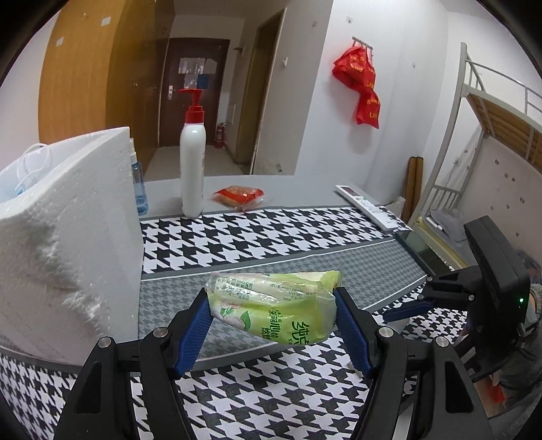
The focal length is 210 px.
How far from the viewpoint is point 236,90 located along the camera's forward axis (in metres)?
2.565

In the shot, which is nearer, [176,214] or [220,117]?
[176,214]

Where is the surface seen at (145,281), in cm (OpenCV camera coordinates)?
(-14.7, 5.4, 20.5)

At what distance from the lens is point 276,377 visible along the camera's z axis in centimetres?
15.3

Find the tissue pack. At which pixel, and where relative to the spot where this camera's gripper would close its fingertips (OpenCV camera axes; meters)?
(274, 306), offset (0.001, 0.001, -0.029)

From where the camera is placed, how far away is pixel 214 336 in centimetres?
17.5

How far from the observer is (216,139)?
327.4 cm

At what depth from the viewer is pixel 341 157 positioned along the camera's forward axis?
1453 mm

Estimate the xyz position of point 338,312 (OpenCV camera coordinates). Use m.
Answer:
(0.035, 0.041, 0.101)

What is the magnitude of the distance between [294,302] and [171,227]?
0.254m

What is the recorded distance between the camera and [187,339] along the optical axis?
73 millimetres

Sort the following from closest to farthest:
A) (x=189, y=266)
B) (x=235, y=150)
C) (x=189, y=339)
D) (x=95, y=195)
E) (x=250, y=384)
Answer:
1. (x=189, y=339)
2. (x=95, y=195)
3. (x=250, y=384)
4. (x=189, y=266)
5. (x=235, y=150)

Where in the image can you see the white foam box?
(61,237)

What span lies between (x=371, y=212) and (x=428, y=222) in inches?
45.77

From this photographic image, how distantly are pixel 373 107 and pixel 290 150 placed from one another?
71.9 cm

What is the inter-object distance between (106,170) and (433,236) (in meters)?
1.594

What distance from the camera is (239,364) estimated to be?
158mm

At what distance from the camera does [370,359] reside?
6.2 centimetres

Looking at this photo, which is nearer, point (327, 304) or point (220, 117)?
point (327, 304)
